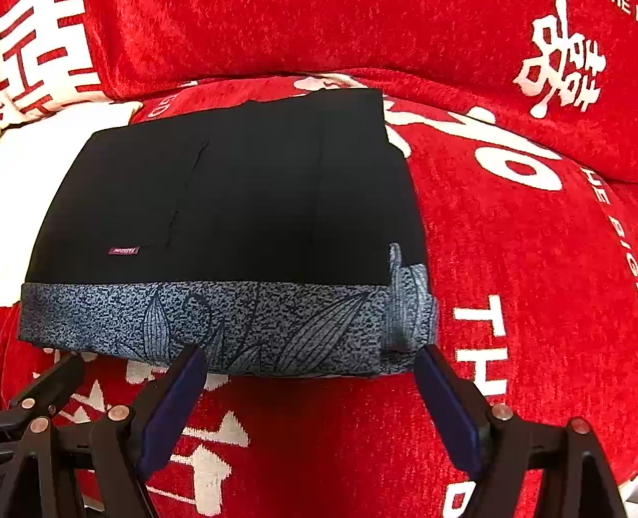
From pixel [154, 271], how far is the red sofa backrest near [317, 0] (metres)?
0.335 m
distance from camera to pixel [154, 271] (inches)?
5.8 in
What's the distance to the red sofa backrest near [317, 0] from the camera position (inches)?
10.3 in
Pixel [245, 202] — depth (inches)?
6.6 in
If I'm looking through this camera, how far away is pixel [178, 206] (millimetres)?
169 mm
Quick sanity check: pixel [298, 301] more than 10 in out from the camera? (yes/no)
No
